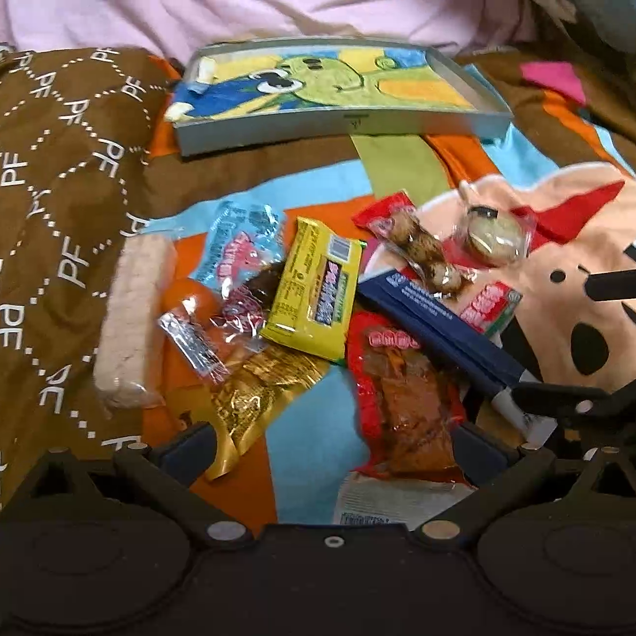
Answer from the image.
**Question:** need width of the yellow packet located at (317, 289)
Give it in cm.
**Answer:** Somewhere near 5.0 cm.

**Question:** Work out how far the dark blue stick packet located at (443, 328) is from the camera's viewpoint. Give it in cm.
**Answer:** Roughly 22.9 cm.

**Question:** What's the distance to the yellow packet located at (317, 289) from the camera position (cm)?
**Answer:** That's 23.3 cm.

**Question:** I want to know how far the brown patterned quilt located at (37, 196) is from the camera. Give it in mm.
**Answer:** 196 mm, roughly.

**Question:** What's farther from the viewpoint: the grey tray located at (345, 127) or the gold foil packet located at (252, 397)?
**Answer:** The grey tray sits farther back.

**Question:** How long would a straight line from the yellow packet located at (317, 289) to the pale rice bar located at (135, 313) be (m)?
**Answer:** Approximately 0.115 m.

